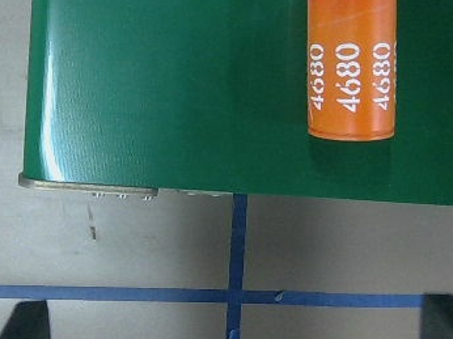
which direction should the robot hand go, and how much, to face the orange cylinder straight on Right by 7.1 centimetres; up by 7.8 centimetres
In the approach direction, what's the distance between the fingertips and the orange cylinder? ~15.4 centimetres
